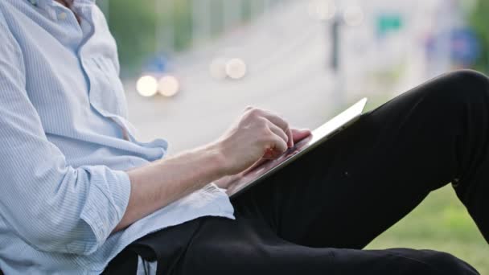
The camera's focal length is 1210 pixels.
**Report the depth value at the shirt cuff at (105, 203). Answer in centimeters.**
Around 162.0 centimeters

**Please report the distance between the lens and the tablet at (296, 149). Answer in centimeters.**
Around 184.6 centimeters

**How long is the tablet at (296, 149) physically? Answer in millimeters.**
Around 248 millimeters

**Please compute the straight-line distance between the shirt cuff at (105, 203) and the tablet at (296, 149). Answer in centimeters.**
Around 35.5 centimeters

